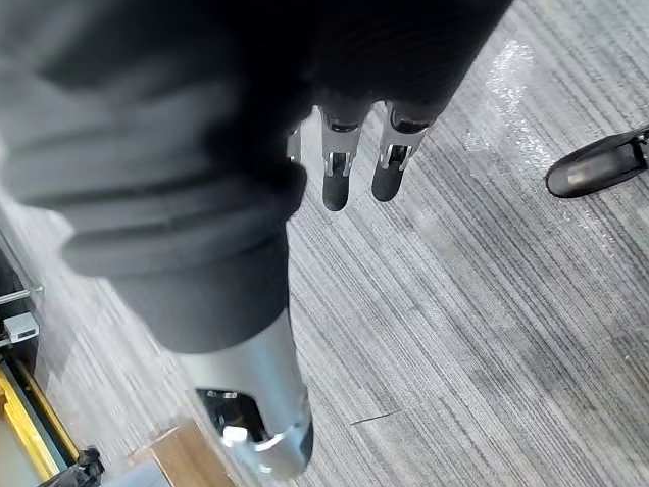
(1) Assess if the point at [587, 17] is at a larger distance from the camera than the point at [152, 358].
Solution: No.
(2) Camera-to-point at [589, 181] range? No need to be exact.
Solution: 19 in.
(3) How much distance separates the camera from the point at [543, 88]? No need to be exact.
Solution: 19 in.
